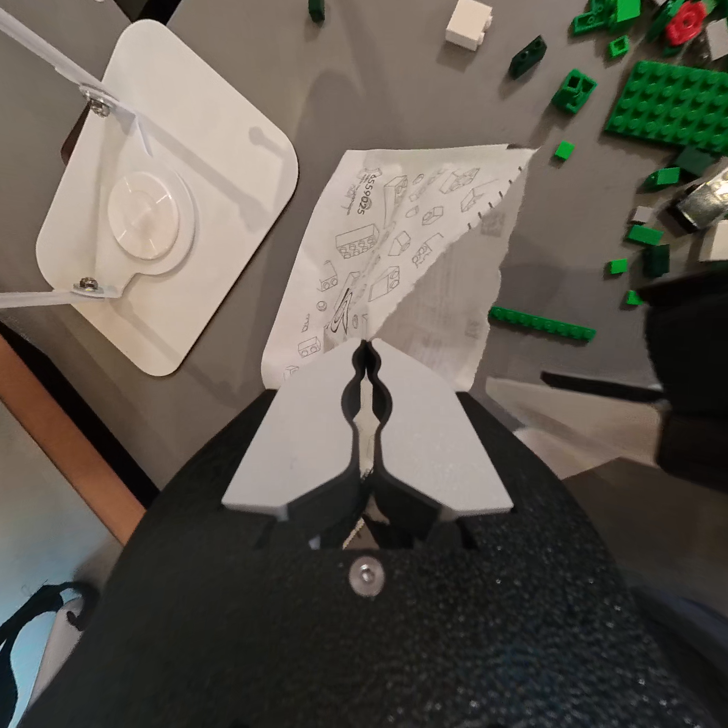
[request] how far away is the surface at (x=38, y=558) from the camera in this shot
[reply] 0.285m.
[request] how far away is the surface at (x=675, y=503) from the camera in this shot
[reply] 0.206m.
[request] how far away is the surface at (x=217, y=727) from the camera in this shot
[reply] 0.036m.
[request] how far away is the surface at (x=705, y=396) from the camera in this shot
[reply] 0.074m.
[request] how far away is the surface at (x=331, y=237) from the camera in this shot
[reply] 0.210m.
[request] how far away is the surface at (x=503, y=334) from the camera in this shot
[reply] 0.209m.
